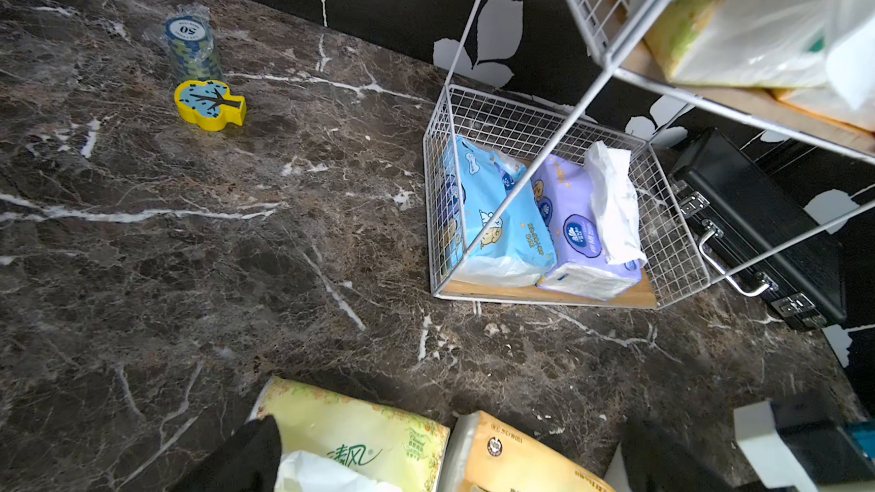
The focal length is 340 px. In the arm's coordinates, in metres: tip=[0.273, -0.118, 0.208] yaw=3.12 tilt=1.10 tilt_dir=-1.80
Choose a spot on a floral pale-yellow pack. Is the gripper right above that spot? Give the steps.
Floral pale-yellow pack: pixel (390, 444)
Spot straight below the gripper: (370, 462)
Error right in the picture ≈ 0.011 m
Error up in the picture ≈ 0.009 m
Picture right, in the arm's axes = (cos(yaw), sin(yaw)) = (cos(3.12), sin(3.12)) = (-1.000, 0.022)
Picture up, in the arm's axes = (-sin(yaw), cos(yaw)) = (-0.022, -1.000)
Move = error right * picture right + error up * picture up = 0.011 * (-1.000, 0.022) + 0.009 * (-0.022, -1.000) = (-0.011, -0.009) m
Target = tip + move = (0.273, -0.118) + (-0.011, -0.009) = (0.262, -0.127) m
Distance to move = sqrt((-0.011)^2 + (-0.009)^2) = 0.014 m
Lined up (within 0.02 m)? 0.014 < 0.02, so yes
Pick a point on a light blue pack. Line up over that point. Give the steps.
Light blue pack: pixel (512, 258)
Spot straight below the gripper: (370, 462)
Error right in the picture ≈ 0.101 m
Error up in the picture ≈ 0.145 m
Picture right, in the arm's axes = (cos(yaw), sin(yaw)) = (cos(3.12), sin(3.12)) = (-1.000, 0.022)
Picture up, in the arm's axes = (-sin(yaw), cos(yaw)) = (-0.022, -1.000)
Move = error right * picture right + error up * picture up = 0.101 * (-1.000, 0.022) + 0.145 * (-0.022, -1.000) = (-0.104, -0.143) m
Target = tip + move = (0.273, -0.118) + (-0.104, -0.143) = (0.169, -0.261) m
Distance to move = sqrt((-0.104)^2 + (-0.143)^2) = 0.177 m
Lined up before the move (within 0.02 m)? 0.177 >= 0.02, so no
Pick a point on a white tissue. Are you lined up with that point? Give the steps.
White tissue: pixel (606, 163)
Spot straight below the gripper: (370, 462)
Error right in the picture ≈ 0.200 m
Error up in the picture ≈ 0.250 m
Picture right, in the arm's axes = (cos(yaw), sin(yaw)) = (cos(3.12), sin(3.12)) = (-1.000, 0.022)
Picture up, in the arm's axes = (-sin(yaw), cos(yaw)) = (-0.022, -1.000)
Move = error right * picture right + error up * picture up = 0.200 * (-1.000, 0.022) + 0.250 * (-0.022, -1.000) = (-0.206, -0.246) m
Target = tip + move = (0.273, -0.118) + (-0.206, -0.246) = (0.067, -0.364) m
Distance to move = sqrt((-0.206)^2 + (-0.246)^2) = 0.321 m
Lined up (within 0.02 m)? 0.321 >= 0.02, so no
